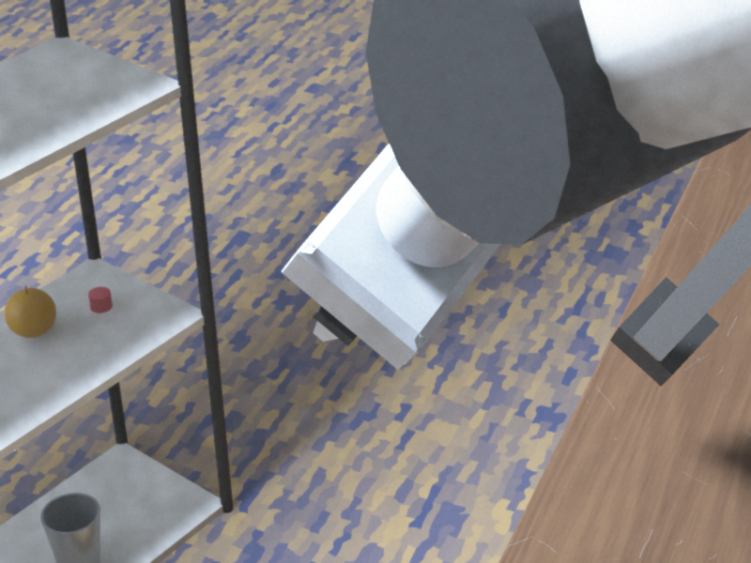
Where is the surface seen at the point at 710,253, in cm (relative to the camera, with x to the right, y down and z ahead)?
(15.7, -1.3, 70.9)

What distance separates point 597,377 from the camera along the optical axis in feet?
2.855

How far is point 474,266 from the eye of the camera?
578 millimetres

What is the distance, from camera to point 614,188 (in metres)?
0.437

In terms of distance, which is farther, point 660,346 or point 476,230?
point 660,346

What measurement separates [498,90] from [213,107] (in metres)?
2.532

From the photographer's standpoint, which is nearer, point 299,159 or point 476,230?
point 476,230

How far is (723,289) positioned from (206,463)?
4.708 feet

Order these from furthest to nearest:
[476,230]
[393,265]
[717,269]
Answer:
[717,269] → [393,265] → [476,230]

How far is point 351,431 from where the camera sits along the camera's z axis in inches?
83.41

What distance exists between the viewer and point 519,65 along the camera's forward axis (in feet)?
1.353

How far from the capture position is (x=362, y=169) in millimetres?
2713

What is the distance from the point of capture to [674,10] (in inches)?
15.12

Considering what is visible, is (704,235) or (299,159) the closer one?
(704,235)

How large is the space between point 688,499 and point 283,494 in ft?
4.178

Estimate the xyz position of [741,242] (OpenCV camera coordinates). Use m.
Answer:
(0.170, -0.018, 0.699)

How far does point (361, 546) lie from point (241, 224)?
79.9 cm

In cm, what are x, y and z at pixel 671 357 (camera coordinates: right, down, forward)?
(14.7, 3.8, 74.7)

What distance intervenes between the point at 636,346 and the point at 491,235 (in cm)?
32.1

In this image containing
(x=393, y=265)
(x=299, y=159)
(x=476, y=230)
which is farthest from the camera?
(x=299, y=159)

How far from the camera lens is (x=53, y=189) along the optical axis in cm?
267.4

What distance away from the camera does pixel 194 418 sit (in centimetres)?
214.8

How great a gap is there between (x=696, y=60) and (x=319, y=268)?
0.206 metres
